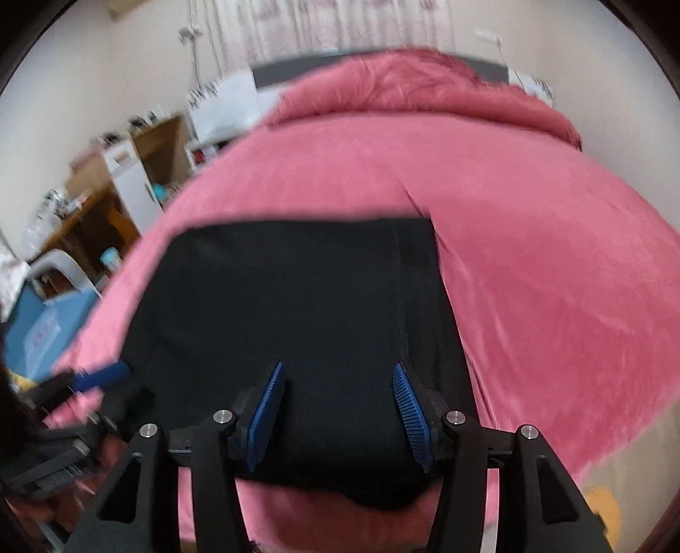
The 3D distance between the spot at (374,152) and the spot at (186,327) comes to 20.6 in.
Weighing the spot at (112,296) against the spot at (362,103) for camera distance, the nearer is the spot at (112,296).
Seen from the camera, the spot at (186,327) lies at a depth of 6.3 in.
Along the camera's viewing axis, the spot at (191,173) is 58.0 in out.
